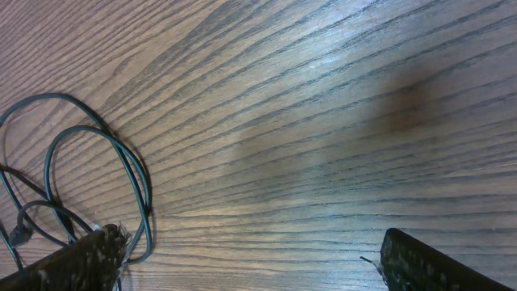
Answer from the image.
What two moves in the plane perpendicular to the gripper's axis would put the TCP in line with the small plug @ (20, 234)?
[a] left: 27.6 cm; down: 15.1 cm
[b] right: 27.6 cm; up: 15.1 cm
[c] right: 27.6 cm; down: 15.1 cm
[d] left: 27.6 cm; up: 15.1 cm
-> a
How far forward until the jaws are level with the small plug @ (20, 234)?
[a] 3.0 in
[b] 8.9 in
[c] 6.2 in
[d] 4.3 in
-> c
